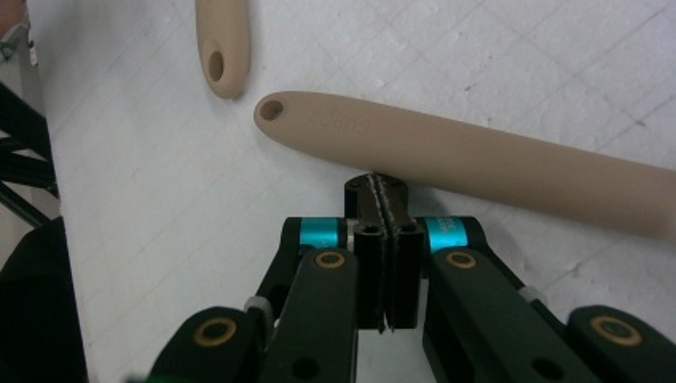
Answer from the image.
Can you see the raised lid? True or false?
false
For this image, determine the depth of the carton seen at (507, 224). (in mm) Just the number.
no carton in view
